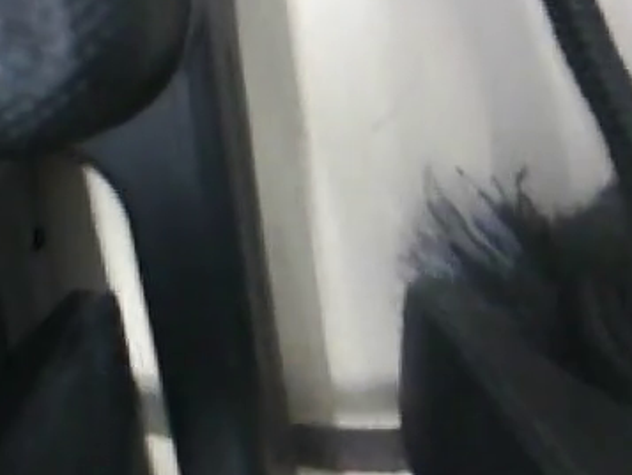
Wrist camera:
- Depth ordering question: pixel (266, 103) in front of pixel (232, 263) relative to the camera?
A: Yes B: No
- B
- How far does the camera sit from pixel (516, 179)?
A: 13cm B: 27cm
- A
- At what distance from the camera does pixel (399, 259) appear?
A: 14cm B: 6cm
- A
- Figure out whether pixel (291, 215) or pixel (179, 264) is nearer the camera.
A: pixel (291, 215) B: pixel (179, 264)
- B
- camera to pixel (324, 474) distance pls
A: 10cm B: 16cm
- B
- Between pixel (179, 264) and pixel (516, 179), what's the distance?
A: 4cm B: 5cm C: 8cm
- B
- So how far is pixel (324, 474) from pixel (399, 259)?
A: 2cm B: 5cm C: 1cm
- B
